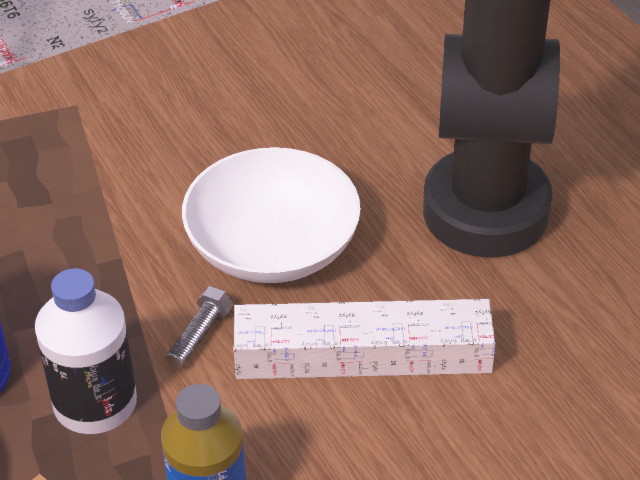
Looking through the camera, the box at (363, 339) is about 44.9 inches away.
The bolt at (199, 325) lies at roughly 46.3 inches from the camera.
Measured from the camera, pixel (233, 153) sits behind the bottle at (85, 355) by 11.1 inches.
